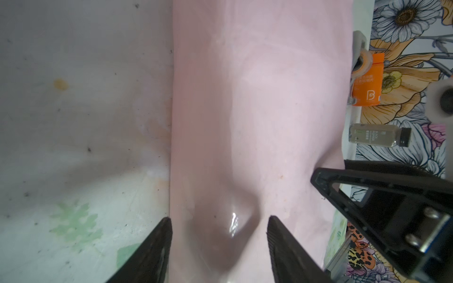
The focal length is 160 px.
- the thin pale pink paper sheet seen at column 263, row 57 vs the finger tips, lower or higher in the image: higher
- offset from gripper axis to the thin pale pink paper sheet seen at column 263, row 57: right: 19 millimeters, then up: 85 millimeters
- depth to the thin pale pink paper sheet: 69 millimeters
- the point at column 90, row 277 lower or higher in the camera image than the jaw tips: lower
